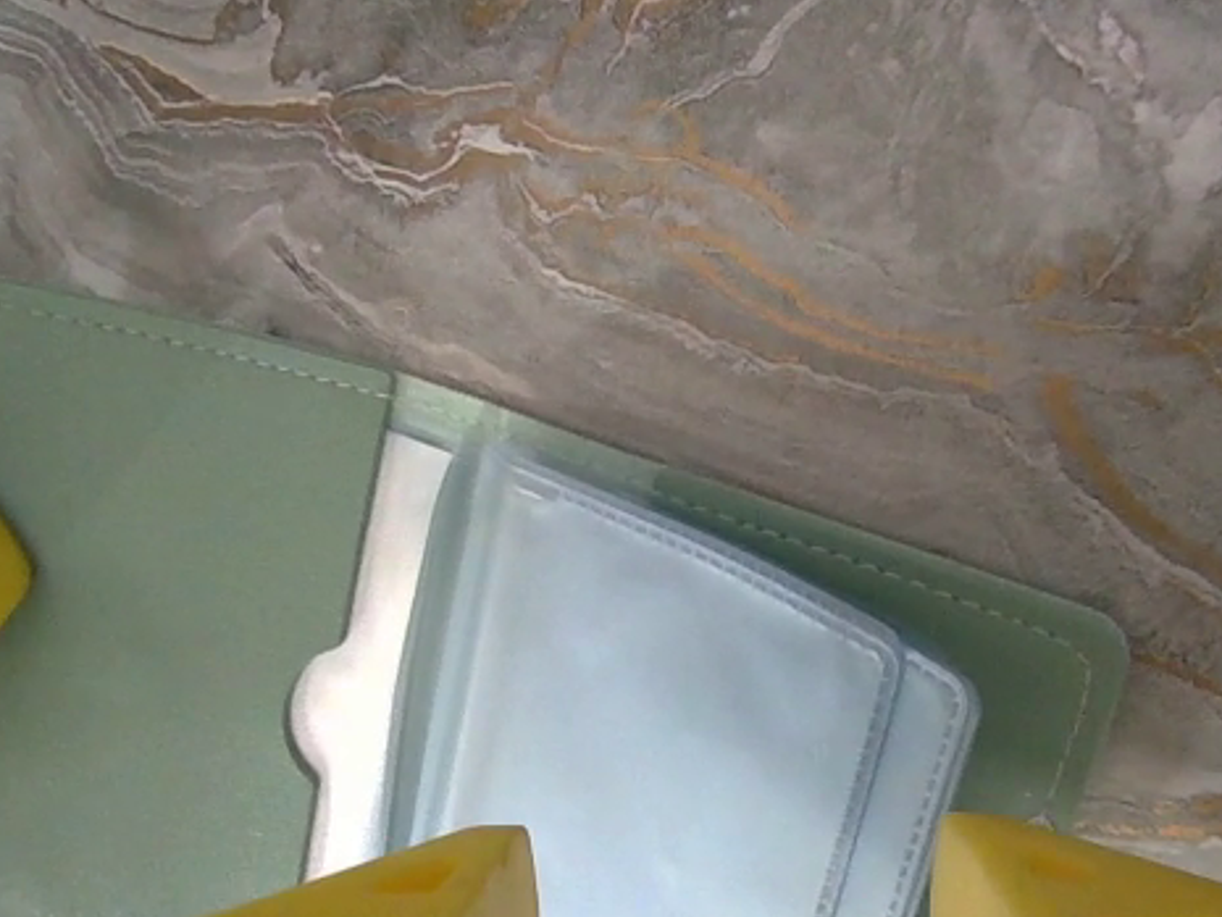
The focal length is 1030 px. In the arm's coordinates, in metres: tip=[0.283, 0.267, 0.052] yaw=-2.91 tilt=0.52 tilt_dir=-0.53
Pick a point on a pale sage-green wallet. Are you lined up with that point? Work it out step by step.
Pale sage-green wallet: pixel (109, 792)
Going straight down, the gripper lands at: (828, 761)
Error right in the picture ≈ -0.113 m
Error up in the picture ≈ -0.017 m
Picture right, in the arm's axes = (cos(yaw), sin(yaw)) = (cos(-2.91), sin(-2.91)) = (-0.973, -0.230)
Picture up, in the arm's axes = (-sin(yaw), cos(yaw)) = (0.230, -0.973)
Move = error right × picture right + error up × picture up = -0.113 × (-0.973, -0.230) + (-0.017) × (0.230, -0.973) = (0.106, 0.043) m
New position = tip + move = (0.283, 0.267) + (0.106, 0.043) = (0.389, 0.310) m
Distance to move = √(0.106² + 0.043²) = 0.114 m
Lined up (within 0.02 m)? 0.114 ≥ 0.02, so no
